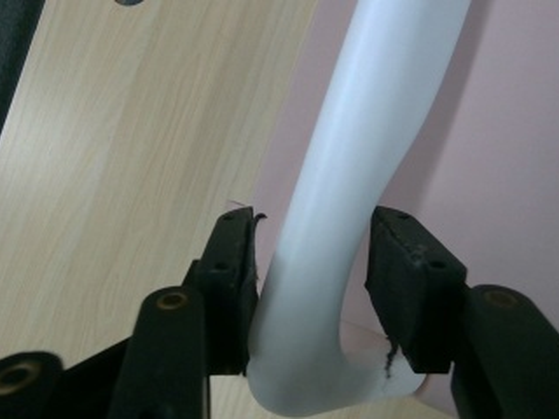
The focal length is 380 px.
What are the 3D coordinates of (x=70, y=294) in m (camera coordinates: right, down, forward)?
(-0.183, 0.074, 0.333)

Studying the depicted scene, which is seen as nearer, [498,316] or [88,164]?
[498,316]

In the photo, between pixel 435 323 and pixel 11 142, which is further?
pixel 11 142

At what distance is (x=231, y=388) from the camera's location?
0.30 m

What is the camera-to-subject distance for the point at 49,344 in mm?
336

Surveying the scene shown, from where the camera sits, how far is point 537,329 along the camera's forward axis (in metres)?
0.06

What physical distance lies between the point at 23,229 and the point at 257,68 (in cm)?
25.7

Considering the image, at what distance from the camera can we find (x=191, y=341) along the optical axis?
0.06 metres

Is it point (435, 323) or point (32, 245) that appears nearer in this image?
point (435, 323)

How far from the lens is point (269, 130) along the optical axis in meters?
0.30

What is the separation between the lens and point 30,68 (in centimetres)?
35.5

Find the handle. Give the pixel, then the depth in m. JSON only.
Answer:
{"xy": [350, 175], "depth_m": 0.086}

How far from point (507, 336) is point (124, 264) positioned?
0.31 m

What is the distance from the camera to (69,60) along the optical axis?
34.7 centimetres

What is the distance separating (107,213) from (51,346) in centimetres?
12.9

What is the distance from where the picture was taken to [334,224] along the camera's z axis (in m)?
0.09

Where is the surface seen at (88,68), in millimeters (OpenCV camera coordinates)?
(-172, -127, 342)

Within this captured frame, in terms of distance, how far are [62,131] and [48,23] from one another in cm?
10.6
